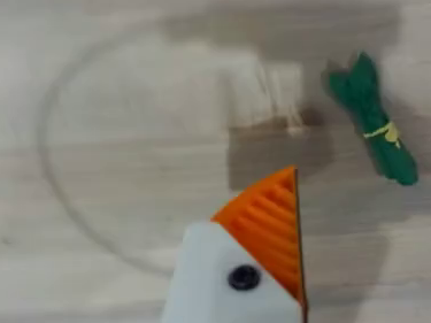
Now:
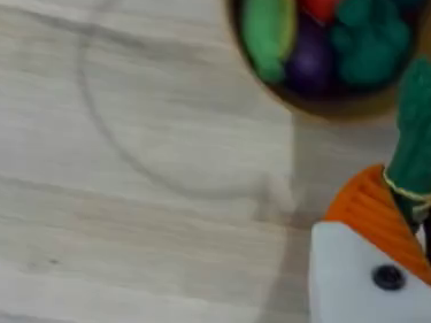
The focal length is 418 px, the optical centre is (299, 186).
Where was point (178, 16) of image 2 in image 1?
out of view
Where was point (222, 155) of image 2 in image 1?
[166, 58]
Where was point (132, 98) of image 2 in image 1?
[47, 17]
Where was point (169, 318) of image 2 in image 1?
[159, 269]
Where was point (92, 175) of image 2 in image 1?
[26, 120]
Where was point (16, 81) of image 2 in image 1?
out of view
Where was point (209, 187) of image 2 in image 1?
[162, 100]
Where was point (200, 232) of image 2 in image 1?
[166, 156]
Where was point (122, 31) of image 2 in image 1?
out of view
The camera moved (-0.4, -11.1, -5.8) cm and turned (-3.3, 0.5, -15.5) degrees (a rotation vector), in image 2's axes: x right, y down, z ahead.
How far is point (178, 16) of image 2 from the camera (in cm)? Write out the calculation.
Same point in image 1: out of view, so can't triangulate
Estimated depth ≈ 34.2 cm
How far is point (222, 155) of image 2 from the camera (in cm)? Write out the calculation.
Same point in image 1: (166, 58)
Lens distortion: small
Without the rotation = (166, 58) rotated by (3.3, -0.5, 15.5) degrees = (202, -1)
Disparity in y = -1 - 155 = -156 px
Pixels from centre = -1 - 186 = -187 px
Depth = (focal length · move down - pixels from centre · move ahead) / disparity = (418 · (-11.1) - (-187) · (-5.8)) / (-156) = (-4639.8 - 1084.6) / (-156) = -5724.4 / (-156) = 36.7 cm
